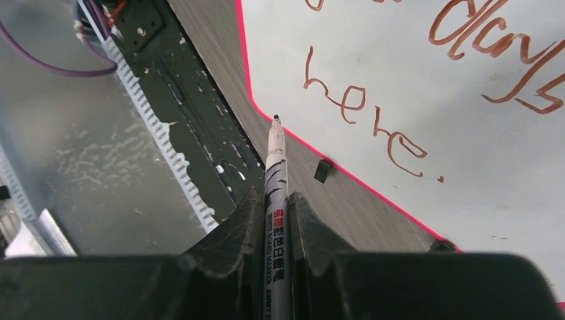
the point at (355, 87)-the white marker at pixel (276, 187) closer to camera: the white marker at pixel (276, 187)
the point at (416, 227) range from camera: 0.37 metres
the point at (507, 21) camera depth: 0.15 metres
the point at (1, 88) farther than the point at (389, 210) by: 0.26 metres
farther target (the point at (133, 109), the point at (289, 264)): the point at (133, 109)
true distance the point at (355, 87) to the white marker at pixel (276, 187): 0.14 metres
